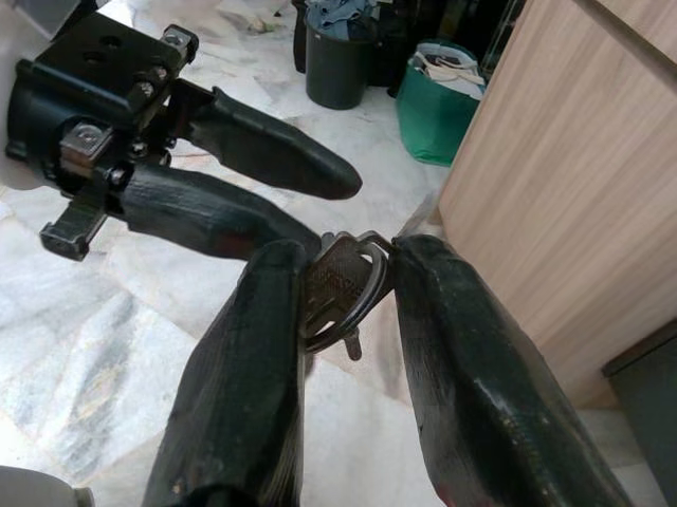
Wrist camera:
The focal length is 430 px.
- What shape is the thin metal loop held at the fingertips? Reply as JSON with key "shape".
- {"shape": "ring"}
- the depth at the keys at column 341, row 283?
- 10.3 centimetres.
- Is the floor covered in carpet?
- No, it's a pale marble-look hard floor.
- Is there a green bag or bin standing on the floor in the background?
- Yes, there's a green one near the top, next to the wood-grain panel.
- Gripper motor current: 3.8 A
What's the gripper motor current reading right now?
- The gripper motor current is 3.8 A.
